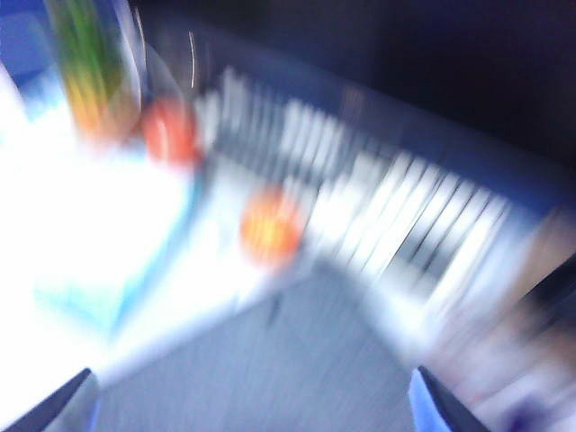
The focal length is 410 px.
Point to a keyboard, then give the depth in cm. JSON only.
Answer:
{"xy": [378, 216], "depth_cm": 53.8}

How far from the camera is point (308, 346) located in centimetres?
43.9

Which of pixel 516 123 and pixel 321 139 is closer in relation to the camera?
pixel 516 123

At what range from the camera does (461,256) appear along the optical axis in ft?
1.641

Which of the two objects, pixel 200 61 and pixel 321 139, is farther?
pixel 321 139

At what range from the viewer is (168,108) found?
61.6cm

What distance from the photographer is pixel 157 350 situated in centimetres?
46.6

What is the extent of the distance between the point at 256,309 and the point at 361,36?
0.303m

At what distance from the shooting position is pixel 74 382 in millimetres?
95

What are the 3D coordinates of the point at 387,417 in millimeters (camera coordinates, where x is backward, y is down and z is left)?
(-392, 193, -90)

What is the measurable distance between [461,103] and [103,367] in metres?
0.453

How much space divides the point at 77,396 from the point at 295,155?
528 millimetres

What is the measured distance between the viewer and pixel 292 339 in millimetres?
444

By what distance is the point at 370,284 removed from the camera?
1.618ft

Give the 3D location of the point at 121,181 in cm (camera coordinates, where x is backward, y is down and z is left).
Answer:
(-57.5, -4.7, 24.0)

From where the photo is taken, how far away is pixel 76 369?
0.455 m

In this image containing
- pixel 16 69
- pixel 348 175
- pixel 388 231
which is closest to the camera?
pixel 388 231

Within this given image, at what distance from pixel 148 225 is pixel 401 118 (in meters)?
0.338
